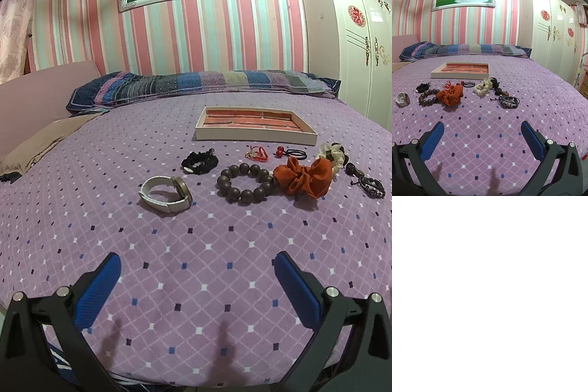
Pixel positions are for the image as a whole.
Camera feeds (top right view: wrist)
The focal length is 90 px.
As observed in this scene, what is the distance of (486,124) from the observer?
0.776ft

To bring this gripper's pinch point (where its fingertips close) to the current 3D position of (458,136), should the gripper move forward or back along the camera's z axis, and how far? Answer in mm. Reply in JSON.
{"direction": "forward", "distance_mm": 70}

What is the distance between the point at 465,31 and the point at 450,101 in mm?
1885

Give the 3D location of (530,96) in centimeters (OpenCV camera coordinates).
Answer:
(17.0, -0.5, 36.2)

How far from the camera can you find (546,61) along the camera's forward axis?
1.41 meters

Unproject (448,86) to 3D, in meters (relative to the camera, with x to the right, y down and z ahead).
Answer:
(-0.181, -0.050, 0.377)

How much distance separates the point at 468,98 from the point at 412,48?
68.24 inches

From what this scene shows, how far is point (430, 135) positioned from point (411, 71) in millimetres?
873

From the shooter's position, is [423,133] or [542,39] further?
[542,39]

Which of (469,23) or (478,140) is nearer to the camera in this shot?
(478,140)

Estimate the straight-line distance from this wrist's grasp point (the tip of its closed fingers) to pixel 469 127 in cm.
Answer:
11.0

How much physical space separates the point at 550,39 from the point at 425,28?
2.58 meters

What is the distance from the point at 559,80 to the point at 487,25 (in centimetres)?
169.3

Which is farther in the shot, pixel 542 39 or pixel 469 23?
pixel 469 23

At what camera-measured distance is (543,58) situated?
1377 millimetres

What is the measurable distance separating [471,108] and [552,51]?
72.18 inches

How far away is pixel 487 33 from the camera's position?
1587 millimetres

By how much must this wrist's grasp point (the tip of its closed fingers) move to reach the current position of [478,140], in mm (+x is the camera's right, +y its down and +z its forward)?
(-14, 65, 72)

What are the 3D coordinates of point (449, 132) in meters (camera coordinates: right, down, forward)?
(-0.098, 0.086, 0.204)

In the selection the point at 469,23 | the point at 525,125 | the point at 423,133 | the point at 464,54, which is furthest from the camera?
the point at 469,23

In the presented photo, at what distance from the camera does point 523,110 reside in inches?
11.25

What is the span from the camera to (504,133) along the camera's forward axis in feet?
0.72

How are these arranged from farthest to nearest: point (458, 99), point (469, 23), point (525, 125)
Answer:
point (469, 23) > point (458, 99) > point (525, 125)

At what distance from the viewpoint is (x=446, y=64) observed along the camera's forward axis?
639 mm

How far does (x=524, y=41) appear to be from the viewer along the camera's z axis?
1.45m

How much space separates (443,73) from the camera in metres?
0.45

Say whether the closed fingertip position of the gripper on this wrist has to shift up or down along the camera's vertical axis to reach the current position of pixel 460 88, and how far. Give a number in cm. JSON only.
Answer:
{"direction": "up", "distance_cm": 6.1}
